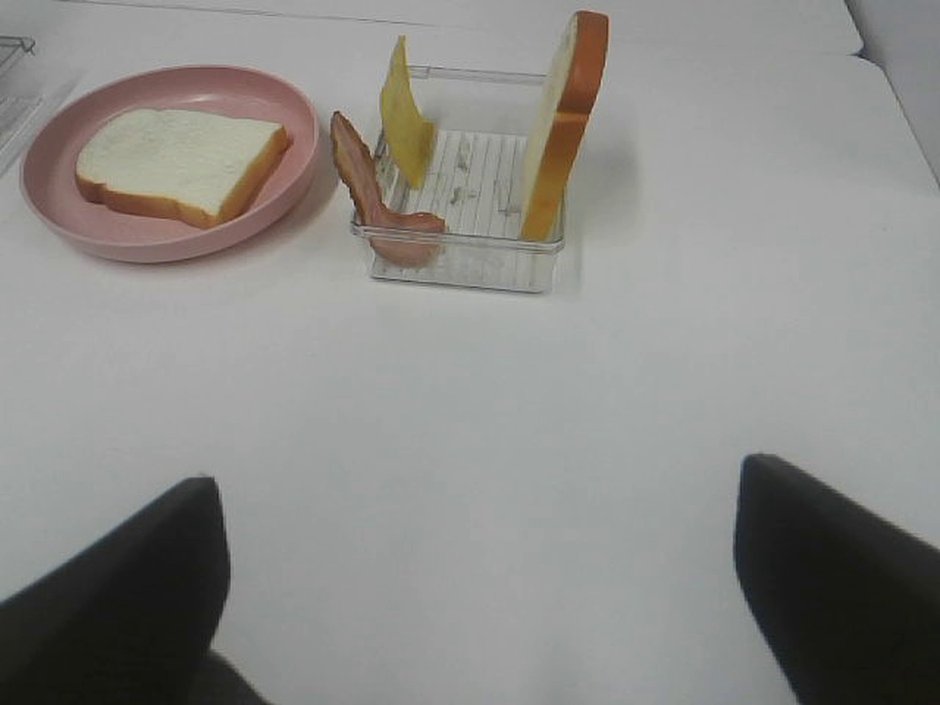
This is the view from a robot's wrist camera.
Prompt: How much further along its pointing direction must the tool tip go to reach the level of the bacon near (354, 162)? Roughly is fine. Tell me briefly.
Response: 14 in forward.

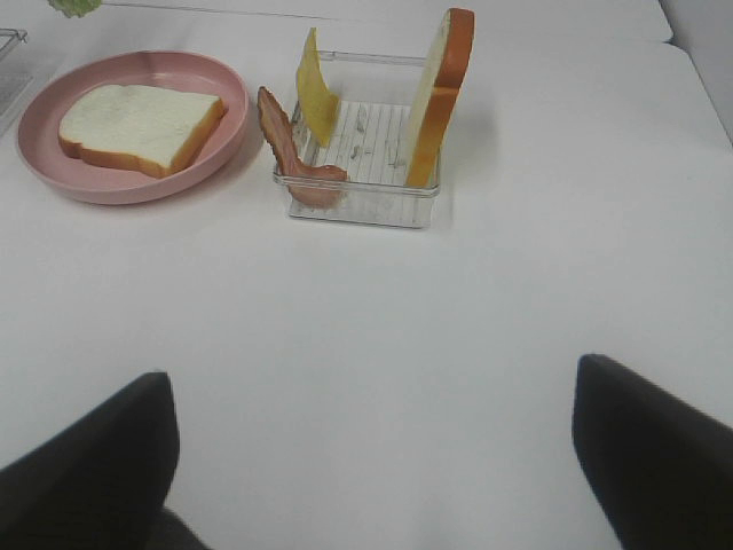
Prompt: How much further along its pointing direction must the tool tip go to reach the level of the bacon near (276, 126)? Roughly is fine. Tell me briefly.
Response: 14 in forward.

